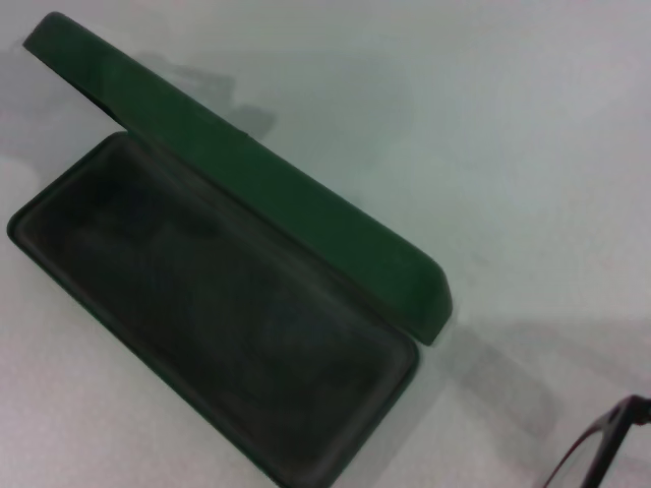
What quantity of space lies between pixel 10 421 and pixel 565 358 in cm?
19.7

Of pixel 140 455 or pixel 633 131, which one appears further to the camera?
pixel 633 131

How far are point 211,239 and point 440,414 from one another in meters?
0.11

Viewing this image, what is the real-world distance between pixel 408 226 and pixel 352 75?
8.3cm

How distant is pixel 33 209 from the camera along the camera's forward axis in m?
0.26

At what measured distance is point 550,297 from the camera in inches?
9.18

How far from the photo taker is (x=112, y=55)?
0.19 metres

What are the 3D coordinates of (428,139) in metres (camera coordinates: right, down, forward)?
(0.042, -0.046, 0.268)

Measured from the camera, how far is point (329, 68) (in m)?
0.29

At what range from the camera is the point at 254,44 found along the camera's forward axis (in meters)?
0.30

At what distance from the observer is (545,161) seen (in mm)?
261

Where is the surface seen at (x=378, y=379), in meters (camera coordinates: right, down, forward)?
(0.016, 0.048, 0.219)

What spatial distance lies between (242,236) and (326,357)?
0.06 m

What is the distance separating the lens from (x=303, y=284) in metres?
0.24

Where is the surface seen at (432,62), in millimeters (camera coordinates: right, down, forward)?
(47, -85, 288)

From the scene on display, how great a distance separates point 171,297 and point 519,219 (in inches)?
5.54

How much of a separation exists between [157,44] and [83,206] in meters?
0.09

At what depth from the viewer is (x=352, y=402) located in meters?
0.21

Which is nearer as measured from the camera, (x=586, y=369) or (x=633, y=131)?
(x=586, y=369)

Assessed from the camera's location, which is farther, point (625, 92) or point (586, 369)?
point (625, 92)

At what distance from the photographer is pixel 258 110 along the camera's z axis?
0.28m
